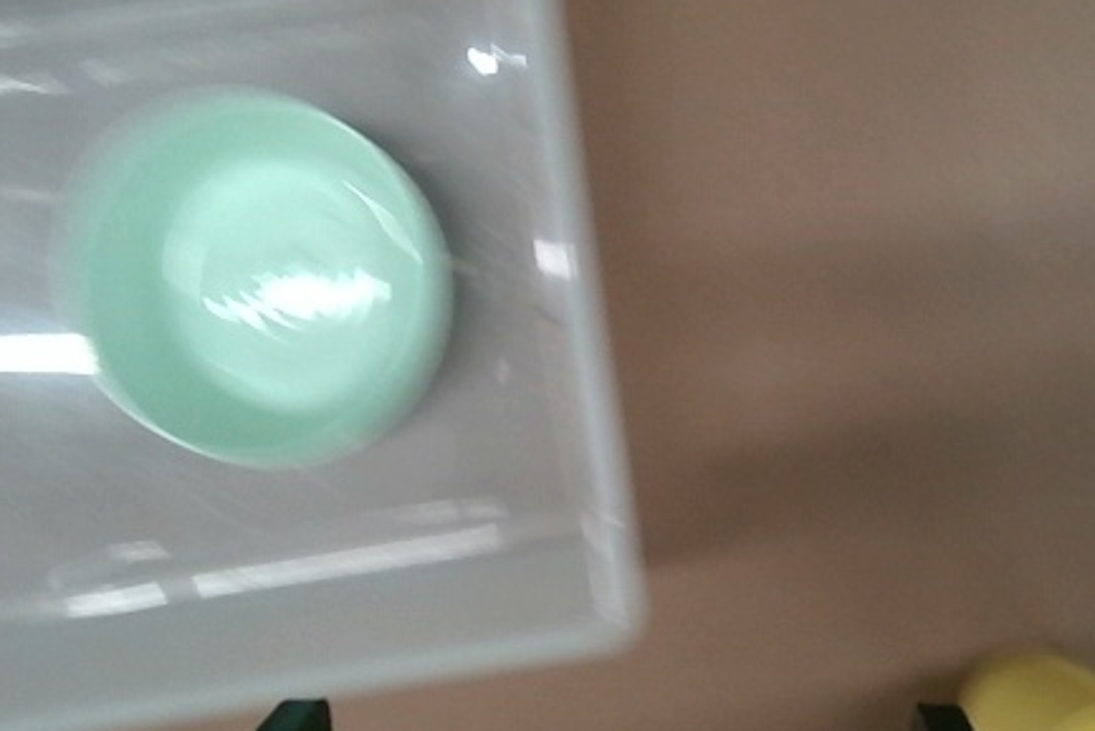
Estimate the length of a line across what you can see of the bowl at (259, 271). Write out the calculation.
Actual size ~ 14.0 cm
Opposite edges: (116, 143), (395, 422)
Apparent size = sqrt((395 - 116)**2 + (422 - 143)**2) = 395 px
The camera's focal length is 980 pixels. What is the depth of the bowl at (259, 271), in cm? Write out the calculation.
Distance = focal length * actual size / apparent size = 980 * 14.0 / 395 = 34.7 cm
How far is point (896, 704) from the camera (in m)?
0.397
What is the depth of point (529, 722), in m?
0.383
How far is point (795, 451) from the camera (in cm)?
38.4
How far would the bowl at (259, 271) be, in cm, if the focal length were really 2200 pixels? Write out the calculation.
Distance = focal length * actual size / apparent size = 2200 * 14.0 / 395 = 78.0 cm
